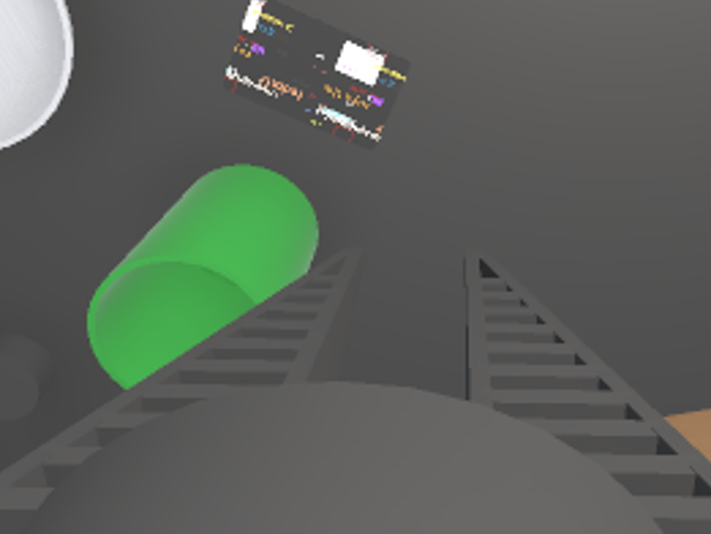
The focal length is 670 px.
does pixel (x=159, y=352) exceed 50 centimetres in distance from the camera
No.
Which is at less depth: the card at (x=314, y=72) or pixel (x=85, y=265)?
The card at (x=314, y=72).
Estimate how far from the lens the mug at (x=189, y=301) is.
38.4 centimetres.
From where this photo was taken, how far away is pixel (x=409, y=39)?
33.4 centimetres.
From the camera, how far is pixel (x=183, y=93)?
36.3 centimetres.
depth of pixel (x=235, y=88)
35.8 centimetres.
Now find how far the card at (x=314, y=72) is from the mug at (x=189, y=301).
14.1 centimetres.
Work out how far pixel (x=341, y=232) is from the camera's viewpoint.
39.3 centimetres.
